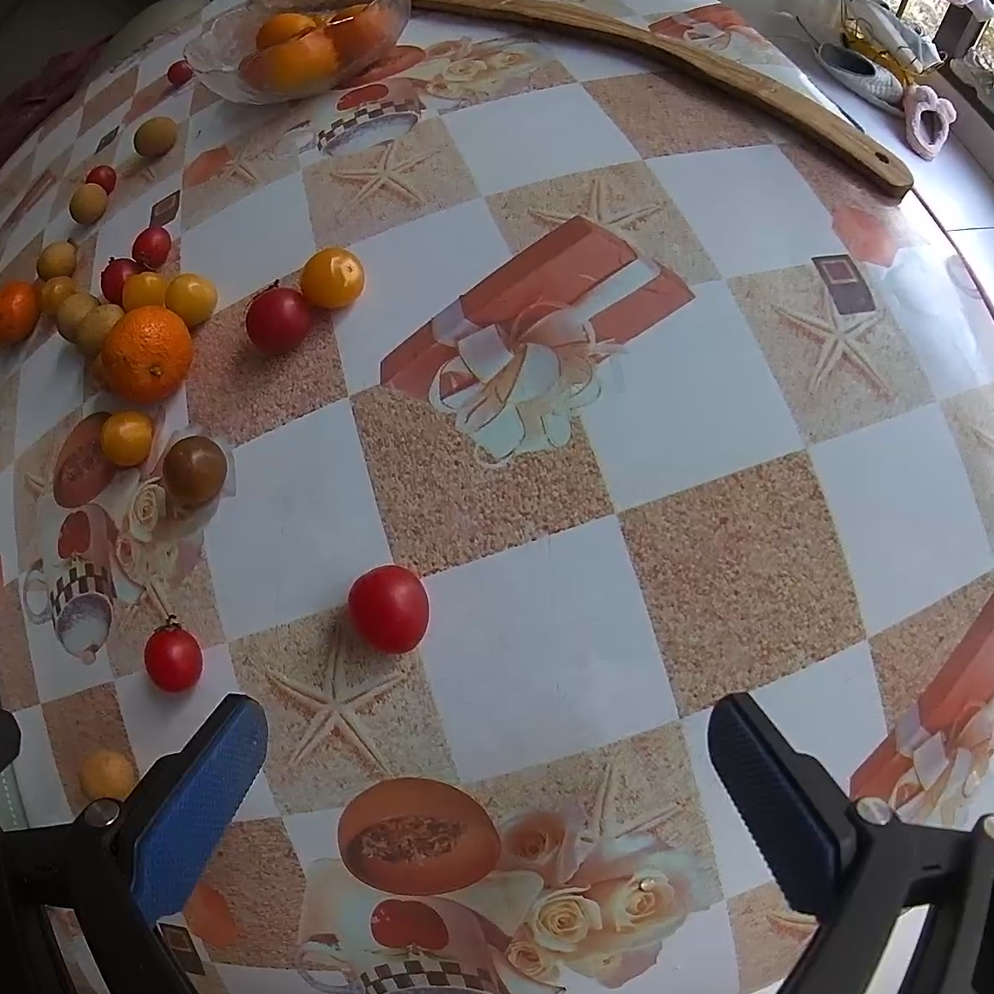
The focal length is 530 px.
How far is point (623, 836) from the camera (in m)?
0.134
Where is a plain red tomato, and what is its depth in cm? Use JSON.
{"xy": [389, 608], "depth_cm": 13.6}
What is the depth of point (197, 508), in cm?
16.6
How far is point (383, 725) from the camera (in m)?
0.150
